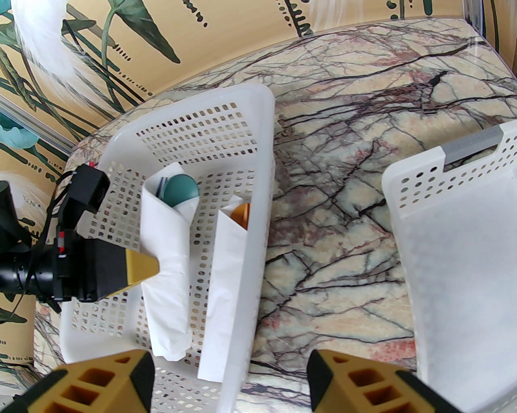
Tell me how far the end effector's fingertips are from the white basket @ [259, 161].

about 0.154 m

